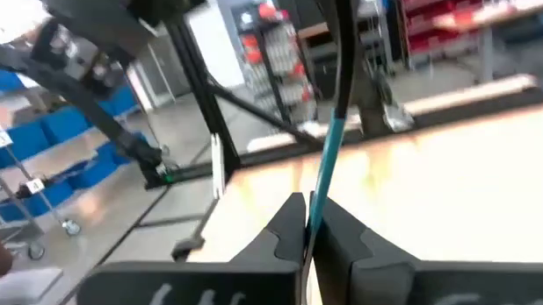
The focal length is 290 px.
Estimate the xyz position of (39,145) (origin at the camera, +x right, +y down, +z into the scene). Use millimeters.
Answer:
(-2152, -61, 2643)

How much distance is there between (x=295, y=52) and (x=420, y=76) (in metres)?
1.597

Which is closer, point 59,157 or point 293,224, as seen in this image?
point 293,224

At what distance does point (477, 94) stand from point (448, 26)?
1.667 meters

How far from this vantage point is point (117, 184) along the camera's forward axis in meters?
3.852

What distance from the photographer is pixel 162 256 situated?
6.704ft

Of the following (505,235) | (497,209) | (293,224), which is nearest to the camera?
(293,224)

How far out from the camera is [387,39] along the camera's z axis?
11.373 ft

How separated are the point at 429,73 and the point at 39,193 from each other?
4.319 m

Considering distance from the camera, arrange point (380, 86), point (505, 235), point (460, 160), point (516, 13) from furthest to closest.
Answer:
point (516, 13)
point (380, 86)
point (460, 160)
point (505, 235)

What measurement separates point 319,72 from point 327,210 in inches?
153.82

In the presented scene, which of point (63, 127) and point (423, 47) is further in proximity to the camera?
point (423, 47)

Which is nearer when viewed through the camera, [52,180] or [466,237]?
[466,237]

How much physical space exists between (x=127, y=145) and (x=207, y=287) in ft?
2.524

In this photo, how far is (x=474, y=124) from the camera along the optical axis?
1.813 ft

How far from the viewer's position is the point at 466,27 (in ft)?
5.995

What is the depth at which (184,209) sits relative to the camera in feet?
8.430

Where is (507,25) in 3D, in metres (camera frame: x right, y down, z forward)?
(1.947, -1.048, 2.302)

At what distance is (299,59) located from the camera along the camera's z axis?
9.579 ft

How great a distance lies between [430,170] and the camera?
470mm

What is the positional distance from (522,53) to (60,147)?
4491 mm

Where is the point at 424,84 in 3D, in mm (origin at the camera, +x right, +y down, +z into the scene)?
(1674, -743, 3067)

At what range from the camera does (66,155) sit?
3151mm
